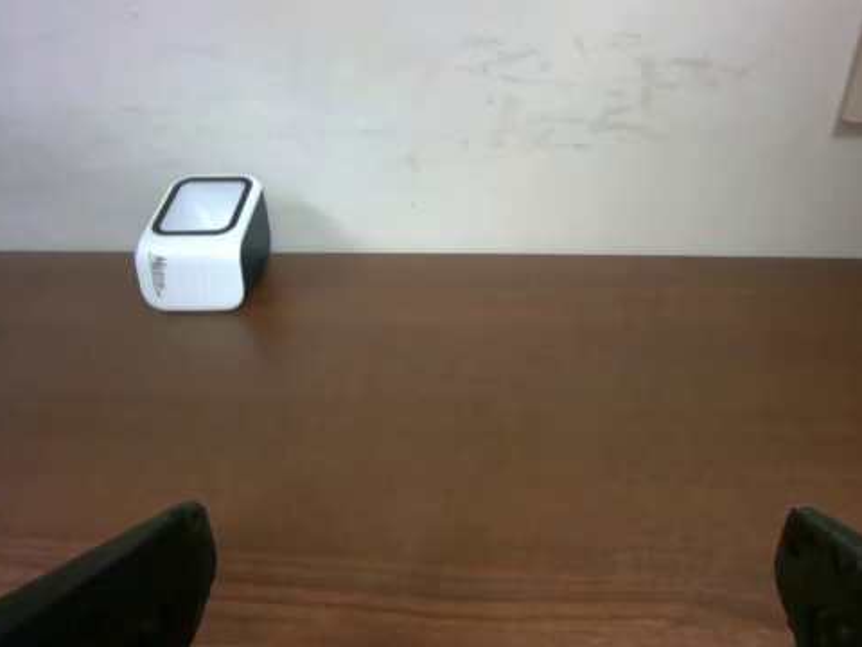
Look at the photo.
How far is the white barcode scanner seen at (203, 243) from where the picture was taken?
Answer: Approx. 49 centimeters.
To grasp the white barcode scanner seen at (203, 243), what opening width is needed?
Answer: Approx. 11 centimeters.
